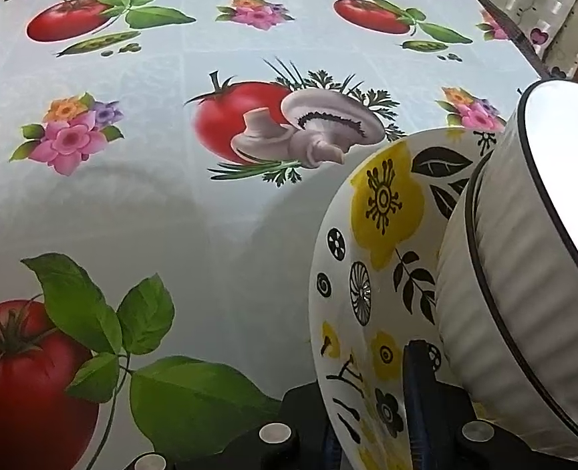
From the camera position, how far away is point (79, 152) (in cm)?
17.4

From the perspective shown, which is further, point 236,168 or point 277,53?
point 277,53

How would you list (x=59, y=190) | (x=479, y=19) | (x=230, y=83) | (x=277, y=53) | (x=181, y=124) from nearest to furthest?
(x=59, y=190) → (x=181, y=124) → (x=230, y=83) → (x=277, y=53) → (x=479, y=19)

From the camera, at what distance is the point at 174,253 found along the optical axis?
155 millimetres

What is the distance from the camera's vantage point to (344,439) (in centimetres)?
7.9

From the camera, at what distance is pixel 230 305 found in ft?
0.481

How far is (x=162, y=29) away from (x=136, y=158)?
0.125m

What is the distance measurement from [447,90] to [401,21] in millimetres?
106

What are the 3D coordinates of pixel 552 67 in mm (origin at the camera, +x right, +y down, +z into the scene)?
(593, -406, 754)

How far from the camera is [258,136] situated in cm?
19.9

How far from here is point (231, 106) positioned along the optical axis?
0.685 ft

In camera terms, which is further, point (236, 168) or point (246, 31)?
point (246, 31)

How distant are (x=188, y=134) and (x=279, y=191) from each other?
0.055 meters

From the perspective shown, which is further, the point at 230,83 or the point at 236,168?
the point at 230,83

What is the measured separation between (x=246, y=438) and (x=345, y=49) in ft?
0.852

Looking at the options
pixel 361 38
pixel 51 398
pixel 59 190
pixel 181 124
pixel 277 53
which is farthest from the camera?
pixel 361 38

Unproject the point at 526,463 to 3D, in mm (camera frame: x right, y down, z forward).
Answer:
(42, 42, 57)

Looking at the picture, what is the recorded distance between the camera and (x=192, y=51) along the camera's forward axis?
23.4 cm

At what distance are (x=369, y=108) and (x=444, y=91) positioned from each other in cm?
7.2

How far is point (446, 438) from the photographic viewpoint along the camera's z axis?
0.236 feet

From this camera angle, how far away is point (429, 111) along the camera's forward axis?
241mm

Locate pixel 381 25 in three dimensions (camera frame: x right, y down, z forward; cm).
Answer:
(6.9, -17.5, 30.5)

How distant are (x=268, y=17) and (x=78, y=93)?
0.152m
